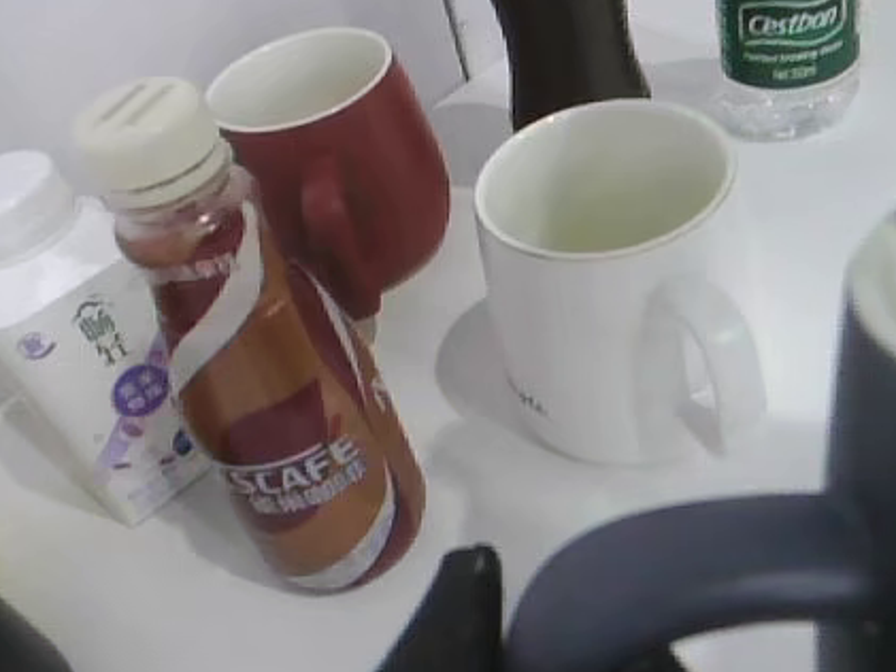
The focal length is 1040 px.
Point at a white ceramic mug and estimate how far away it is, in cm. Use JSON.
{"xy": [618, 279], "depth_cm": 29.2}
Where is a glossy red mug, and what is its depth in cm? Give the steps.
Location: (345, 149)
Edges: (279, 38), (408, 278)
Size in pixels = sqrt((408 - 279)^2 + (278 - 38)^2) = 272 px
True size ≈ 11.4 cm
Distance = focal length * true size / size in pixels = 1040 * 11.4 / 272 = 43.6 cm
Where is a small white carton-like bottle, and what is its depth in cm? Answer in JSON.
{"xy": [67, 328], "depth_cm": 32.5}
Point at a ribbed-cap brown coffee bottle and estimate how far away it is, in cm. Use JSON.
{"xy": [269, 383], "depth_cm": 27.7}
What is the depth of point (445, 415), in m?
0.38
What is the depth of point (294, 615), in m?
0.33
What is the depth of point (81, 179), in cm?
42.3
